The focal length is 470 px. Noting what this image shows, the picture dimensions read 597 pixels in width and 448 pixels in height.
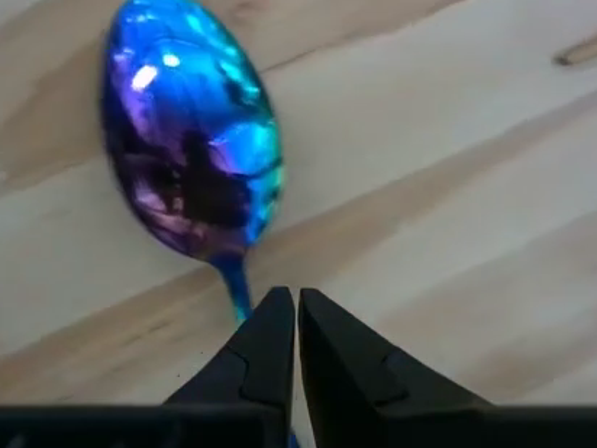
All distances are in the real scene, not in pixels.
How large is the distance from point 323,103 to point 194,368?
97mm

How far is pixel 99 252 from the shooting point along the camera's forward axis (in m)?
0.130

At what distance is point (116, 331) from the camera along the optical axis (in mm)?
142

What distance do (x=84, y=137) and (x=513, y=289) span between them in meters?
0.165

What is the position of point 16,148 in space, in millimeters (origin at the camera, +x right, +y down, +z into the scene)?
(-71, -19, 112)

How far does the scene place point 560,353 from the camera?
21.8 cm

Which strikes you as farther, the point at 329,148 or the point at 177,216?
the point at 329,148

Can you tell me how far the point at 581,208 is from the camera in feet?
0.609

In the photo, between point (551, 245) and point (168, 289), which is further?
point (551, 245)

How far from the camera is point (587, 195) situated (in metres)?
0.184

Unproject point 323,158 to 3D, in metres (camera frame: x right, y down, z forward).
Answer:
(0.007, -0.019, 0.142)

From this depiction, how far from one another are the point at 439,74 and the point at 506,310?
0.339 feet

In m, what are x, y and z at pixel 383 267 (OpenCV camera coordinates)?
(0.029, 0.015, 0.166)

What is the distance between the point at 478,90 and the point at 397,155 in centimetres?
3.2

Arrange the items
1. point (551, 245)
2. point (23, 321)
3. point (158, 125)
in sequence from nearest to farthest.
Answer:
1. point (158, 125)
2. point (23, 321)
3. point (551, 245)

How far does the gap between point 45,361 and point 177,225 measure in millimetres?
66

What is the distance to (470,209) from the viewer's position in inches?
6.62

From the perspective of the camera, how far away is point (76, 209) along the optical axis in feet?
0.405

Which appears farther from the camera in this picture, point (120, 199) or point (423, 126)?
point (423, 126)

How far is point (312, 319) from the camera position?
88 mm

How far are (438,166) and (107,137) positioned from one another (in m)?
0.102

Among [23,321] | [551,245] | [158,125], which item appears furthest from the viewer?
[551,245]

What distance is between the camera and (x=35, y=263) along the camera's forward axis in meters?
0.125
